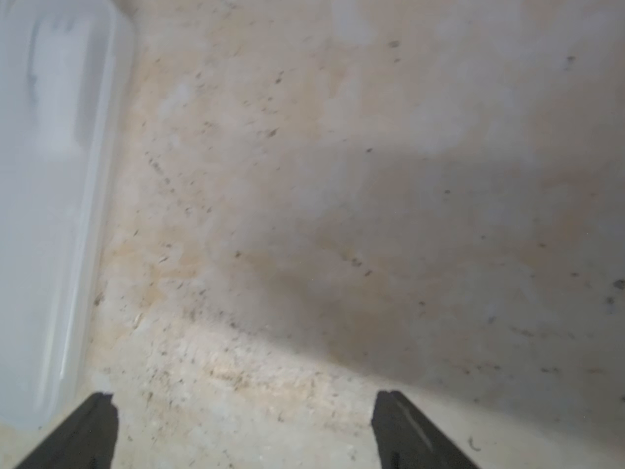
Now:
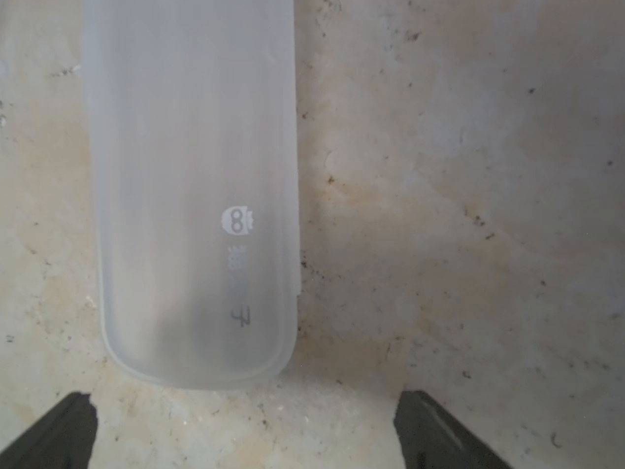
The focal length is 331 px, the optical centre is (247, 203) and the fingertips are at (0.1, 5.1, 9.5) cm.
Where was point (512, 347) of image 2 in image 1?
[413, 364]
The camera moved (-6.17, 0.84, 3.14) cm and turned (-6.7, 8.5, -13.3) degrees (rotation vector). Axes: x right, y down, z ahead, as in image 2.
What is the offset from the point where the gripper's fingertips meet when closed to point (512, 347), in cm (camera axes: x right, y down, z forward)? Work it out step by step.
Match in image 1: (413, 364)
Lens distortion: small
Without the rotation = (413, 364) rotated by (6.7, -8.5, 13.3) degrees = (317, 337)
Disparity in x = 317 - 512 = -195 px
Pixels from centre = 317 - 247 = 70 px
Depth = (focal length · move right - pixels from centre · move ahead) / disparity = (331 · (-6.17) - 70 · 3.14) / (-195) = (-2042.27 - 219.8) / (-195) = -2262.07 / (-195) = 11.6 cm
Right of the camera ≈ 9.3 cm
Down from the camera ≈ 4.7 cm
Offset = (right, down, depth) - fingertips = (9.3, 4.7, 11.6) - (0.1, 5.1, 9.5) = (9.2, -0.4, 2.1) cm
If I closed now, would that point be between the fingertips? no
